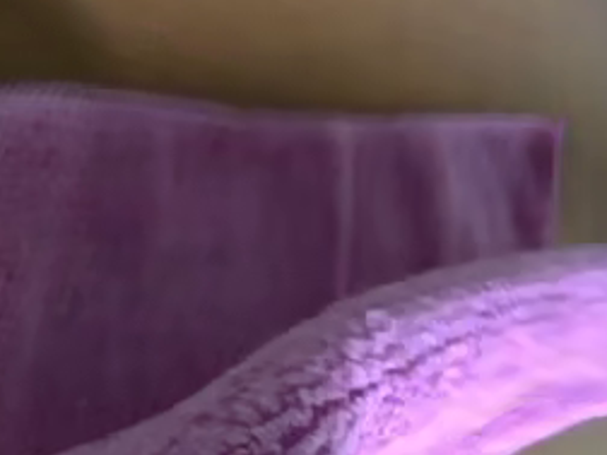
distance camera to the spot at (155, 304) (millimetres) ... 198
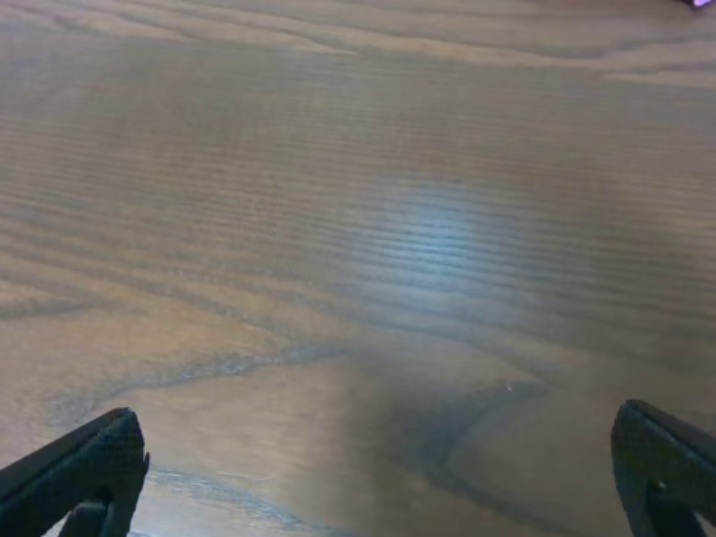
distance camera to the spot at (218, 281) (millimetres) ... 215
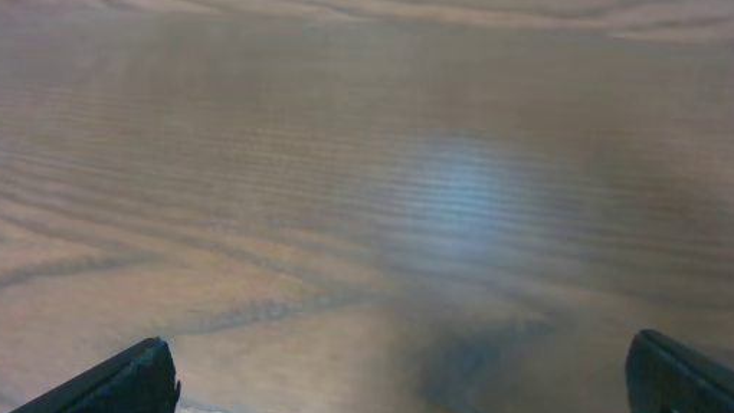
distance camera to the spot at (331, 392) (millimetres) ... 189
